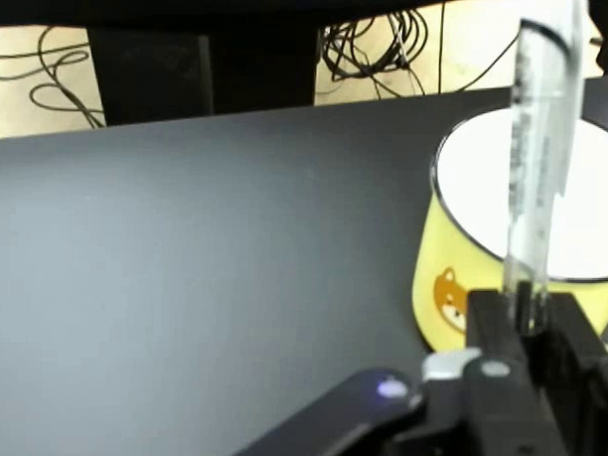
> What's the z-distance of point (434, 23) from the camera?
162.6 cm
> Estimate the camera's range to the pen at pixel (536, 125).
14.7 cm
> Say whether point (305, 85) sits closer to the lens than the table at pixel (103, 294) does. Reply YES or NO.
NO
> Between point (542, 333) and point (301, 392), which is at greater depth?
point (301, 392)
